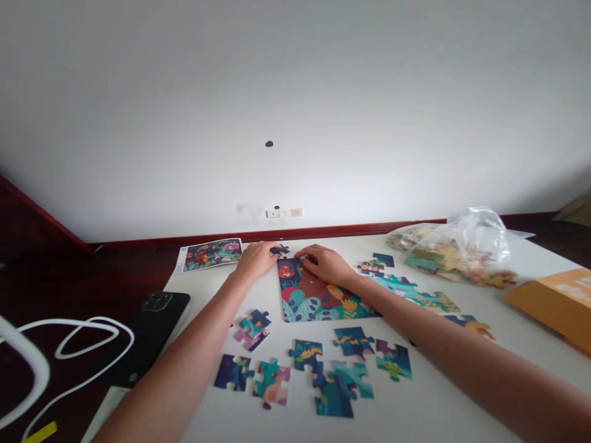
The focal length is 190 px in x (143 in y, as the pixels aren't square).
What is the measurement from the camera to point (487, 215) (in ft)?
1.422

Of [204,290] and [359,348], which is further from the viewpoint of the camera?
[204,290]

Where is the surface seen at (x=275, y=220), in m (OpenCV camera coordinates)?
(-0.168, -0.010, 1.448)

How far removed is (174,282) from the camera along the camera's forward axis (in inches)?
16.45

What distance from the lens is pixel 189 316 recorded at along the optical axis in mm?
342

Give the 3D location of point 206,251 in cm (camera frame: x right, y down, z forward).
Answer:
(-25.6, 11.5, 51.0)

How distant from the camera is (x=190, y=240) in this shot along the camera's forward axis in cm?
167.0

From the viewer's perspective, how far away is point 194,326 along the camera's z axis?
0.273 m

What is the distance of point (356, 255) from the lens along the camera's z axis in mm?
509

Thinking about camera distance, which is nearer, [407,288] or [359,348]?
[359,348]

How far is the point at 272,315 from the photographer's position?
1.167ft

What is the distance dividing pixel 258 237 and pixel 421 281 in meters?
1.460

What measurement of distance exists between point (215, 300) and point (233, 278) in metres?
0.055

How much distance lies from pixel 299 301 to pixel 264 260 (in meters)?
0.127

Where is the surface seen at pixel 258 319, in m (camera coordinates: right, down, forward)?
(-0.070, 0.239, 0.346)

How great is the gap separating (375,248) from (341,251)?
88 mm

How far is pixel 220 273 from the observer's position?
0.446 metres

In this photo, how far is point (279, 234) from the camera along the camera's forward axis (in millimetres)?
1815

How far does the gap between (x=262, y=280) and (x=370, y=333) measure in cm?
22.6

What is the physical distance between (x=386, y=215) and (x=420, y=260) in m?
1.193
